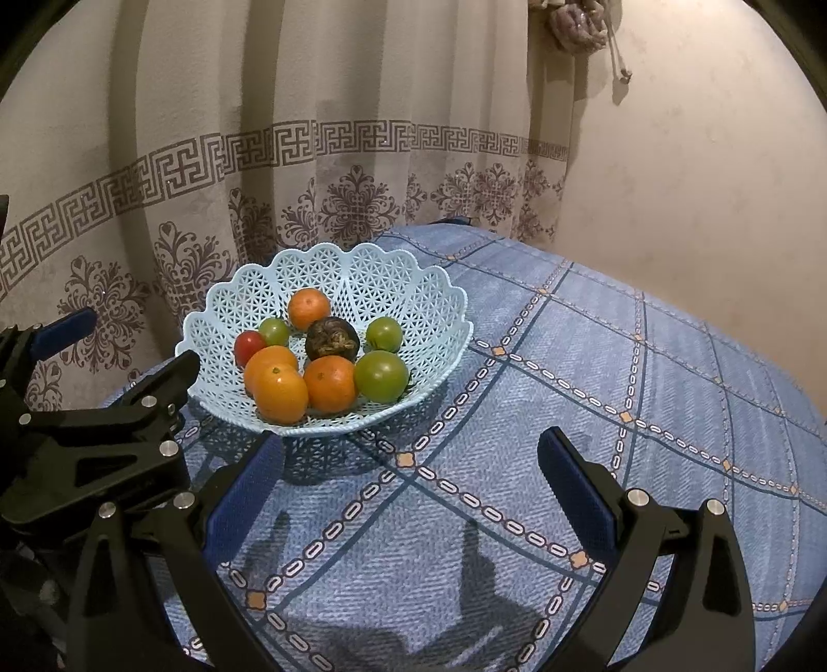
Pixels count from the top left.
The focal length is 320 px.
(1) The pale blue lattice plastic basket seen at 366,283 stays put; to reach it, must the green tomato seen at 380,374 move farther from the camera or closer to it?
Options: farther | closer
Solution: farther
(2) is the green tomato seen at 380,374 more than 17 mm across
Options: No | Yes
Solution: Yes
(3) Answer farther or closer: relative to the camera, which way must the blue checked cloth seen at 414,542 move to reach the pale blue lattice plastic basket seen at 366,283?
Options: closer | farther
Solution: farther
